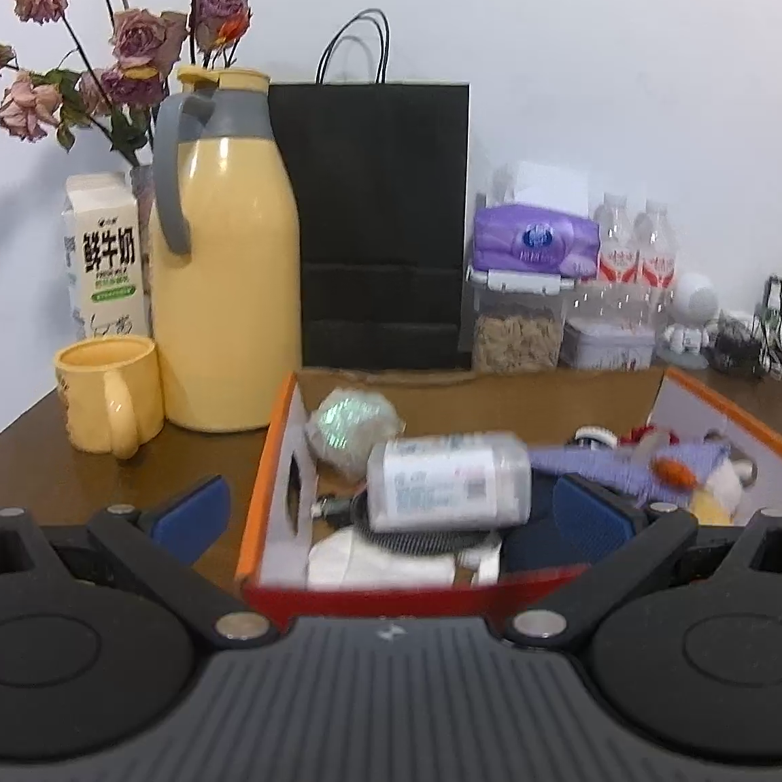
- When you look at this photo, can you tell me which of the two, the whole milk carton at (104, 259) or the white plastic bottle at (447, 487), is positioned farther away from the camera that took it? Answer in JSON.
- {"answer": "whole milk carton"}
- Give me the depth of the glossy yellow thermos at (226, 279). (Unit: mm) A rough figure will do. Answer in JSON.
- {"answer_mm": 387}
- Actual length of the white plastic bottle at (447, 487), please. (Unit: mm) A rough figure will do. Answer in JSON.
- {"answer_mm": 82}
